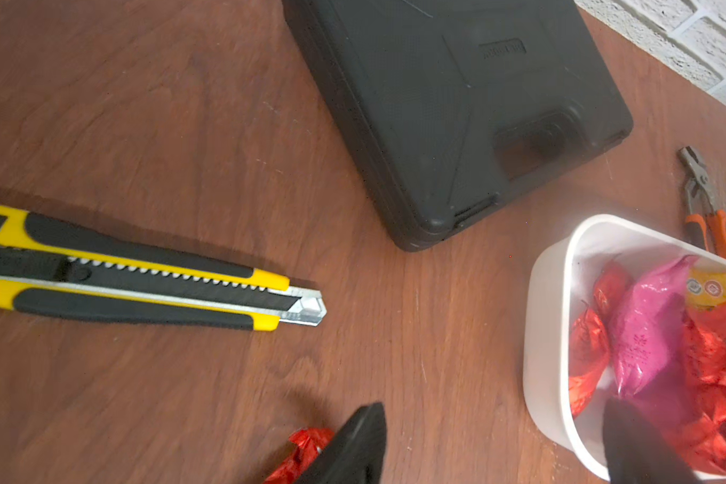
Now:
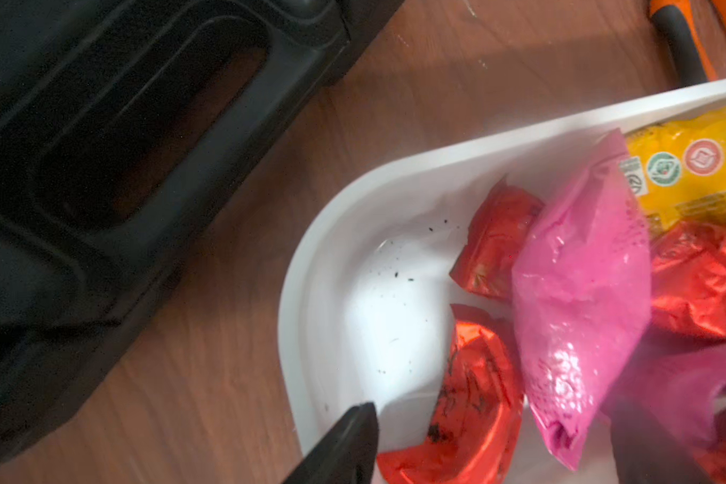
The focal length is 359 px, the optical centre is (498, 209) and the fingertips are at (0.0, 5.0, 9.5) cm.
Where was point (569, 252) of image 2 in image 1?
[657, 292]
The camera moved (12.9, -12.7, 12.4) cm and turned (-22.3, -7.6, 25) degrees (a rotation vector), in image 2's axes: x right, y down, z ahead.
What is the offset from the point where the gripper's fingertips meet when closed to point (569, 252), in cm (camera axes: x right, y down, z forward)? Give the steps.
Same point in image 1: (657, 292)
Lens distortion: small
With the camera's turn undone = (657, 292) rotated by (22.3, 7.6, -25) degrees = (713, 61)
Parallax in y = 61 - 252 = -191 px
Pixels from centre = 61 - 209 = -148 px
Depth = (focal length * move down - pixels from centre * move ahead) / parallax = (359 * (-12.7) - (-148) * 12.4) / (-191) = (-4559.3 - (-1835.2)) / (-191) = -2724.1 / (-191) = 14.3 cm
Right of the camera = (x - centre x) * depth / focal length = (569 - 498) * 14.3 / 359 = 2.8 cm
Down from the camera = (y - centre y) * depth / focal length = (252 - 209) * 14.3 / 359 = 1.7 cm
From the fingertips = (right, down, depth) - fingertips = (2.8, 1.7, 14.3) - (0.0, 5.0, 9.5) = (2.8, -3.3, 4.8) cm
If I closed now, would that point be between the fingertips? no
